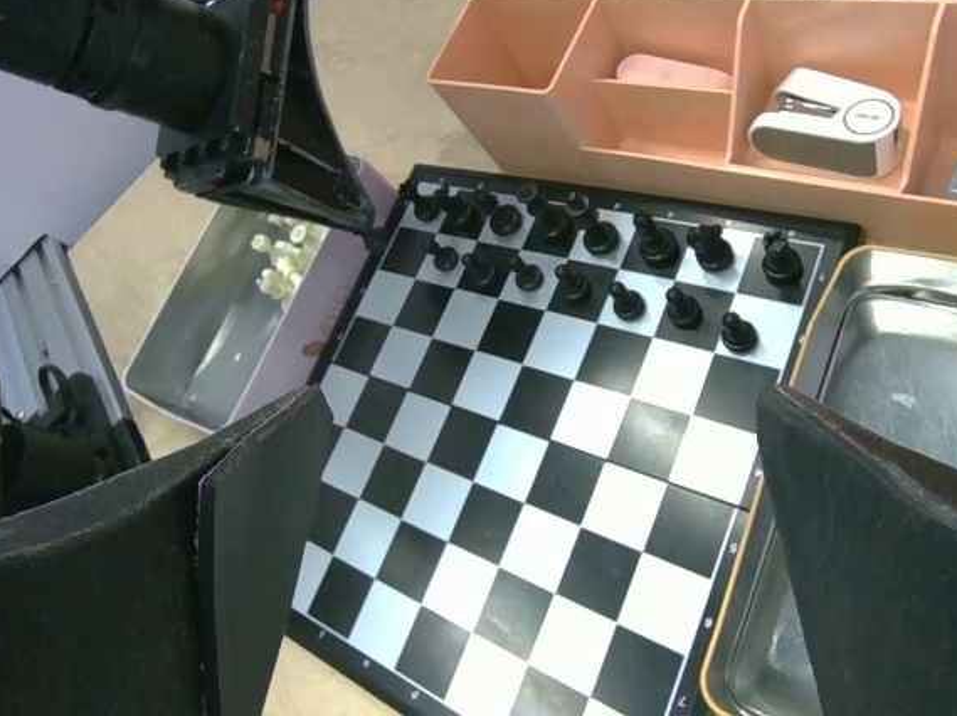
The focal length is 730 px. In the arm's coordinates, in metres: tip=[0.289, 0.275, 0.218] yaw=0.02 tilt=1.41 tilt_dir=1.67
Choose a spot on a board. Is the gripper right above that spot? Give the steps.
Board: at (542, 473)
Going straight down, the gripper lands at: (735, 556)
Error right in the image: about -0.088 m
Error up in the image: about 0.048 m
Image right, in the arm's axes = (cos(yaw), sin(yaw)) = (cos(0.02), sin(0.02)) = (1.000, 0.020)
Image up, in the arm's axes = (-sin(yaw), cos(yaw)) = (-0.020, 1.000)
Move = error right * image right + error up * image up = -0.088 * (1.000, 0.020) + 0.048 * (-0.020, 1.000) = (-0.089, 0.046) m
Goal = tip + move = (0.289, 0.275) + (-0.089, 0.046) = (0.200, 0.321) m
Length of the move = sqrt((-0.089)^2 + 0.046^2) = 0.100 m
Lined up (within 0.02 m)? 0.100 >= 0.02, so no
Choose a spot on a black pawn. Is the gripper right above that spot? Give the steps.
Black pawn: at (740, 336)
Going straight down, the gripper lands at: (735, 556)
Error right in the image: about 0.015 m
Error up in the image: about 0.095 m
Image right, in the arm's axes = (cos(yaw), sin(yaw)) = (cos(0.02), sin(0.02)) = (1.000, 0.020)
Image up, in the arm's axes = (-sin(yaw), cos(yaw)) = (-0.020, 1.000)
Move = error right * image right + error up * image up = 0.015 * (1.000, 0.020) + 0.095 * (-0.020, 1.000) = (0.013, 0.095) m
Goal = tip + move = (0.289, 0.275) + (0.013, 0.095) = (0.302, 0.370) m
Length of the move = sqrt(0.013^2 + 0.095^2) = 0.096 m
Lined up (within 0.02 m)? 0.096 >= 0.02, so no
